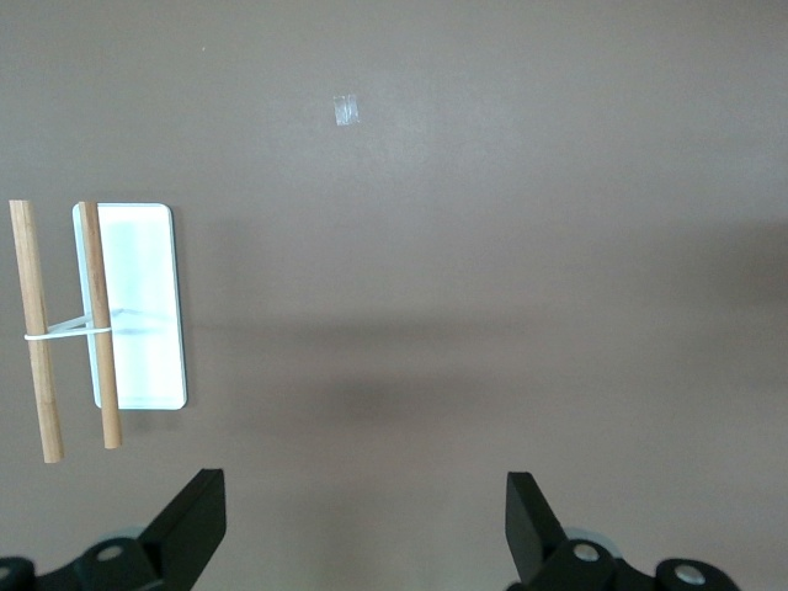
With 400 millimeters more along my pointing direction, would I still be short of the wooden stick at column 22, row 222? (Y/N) N
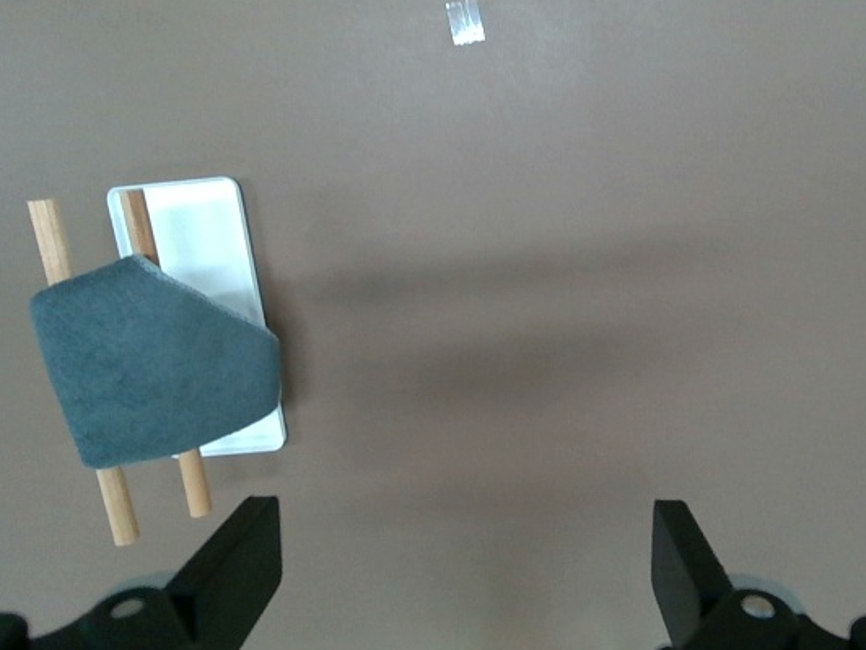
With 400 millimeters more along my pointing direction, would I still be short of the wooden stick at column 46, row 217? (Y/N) N
